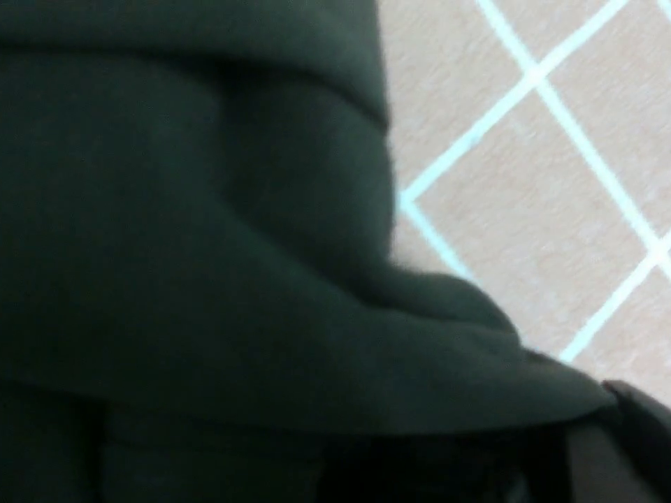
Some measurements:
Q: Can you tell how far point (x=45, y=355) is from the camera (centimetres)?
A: Point (x=45, y=355) sits about 9.4cm away.
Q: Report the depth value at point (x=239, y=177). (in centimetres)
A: Point (x=239, y=177) sits about 10.4cm away.
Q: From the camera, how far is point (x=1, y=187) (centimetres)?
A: Somewhere near 9.2cm.
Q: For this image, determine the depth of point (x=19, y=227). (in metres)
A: Looks like 0.091m.
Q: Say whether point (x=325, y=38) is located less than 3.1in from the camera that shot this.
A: no
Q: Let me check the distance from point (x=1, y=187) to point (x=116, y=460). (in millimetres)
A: Straight line: 43mm.
